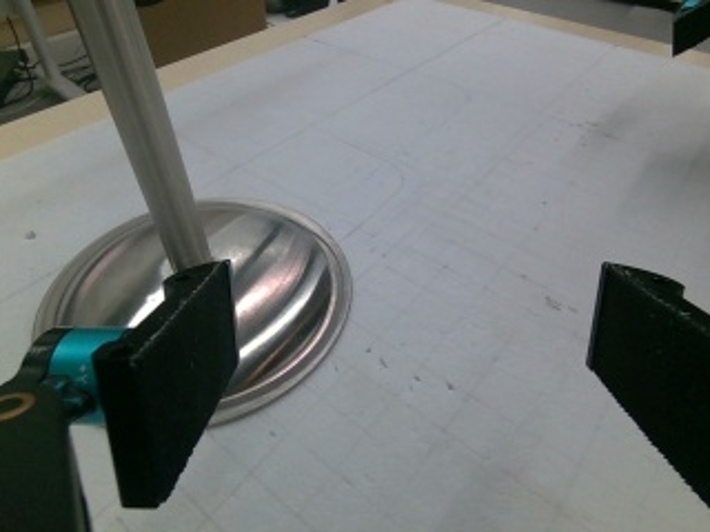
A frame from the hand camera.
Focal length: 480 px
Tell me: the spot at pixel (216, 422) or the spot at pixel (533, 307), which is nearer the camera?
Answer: the spot at pixel (216, 422)
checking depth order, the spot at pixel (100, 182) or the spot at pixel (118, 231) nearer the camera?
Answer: the spot at pixel (118, 231)
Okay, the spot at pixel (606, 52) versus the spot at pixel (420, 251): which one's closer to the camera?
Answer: the spot at pixel (420, 251)
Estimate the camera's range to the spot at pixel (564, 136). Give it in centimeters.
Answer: 35.5 cm
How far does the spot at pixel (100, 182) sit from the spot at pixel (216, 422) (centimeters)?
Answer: 19.6 cm
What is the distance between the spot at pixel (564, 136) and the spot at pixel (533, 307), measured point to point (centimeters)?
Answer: 18.1 cm
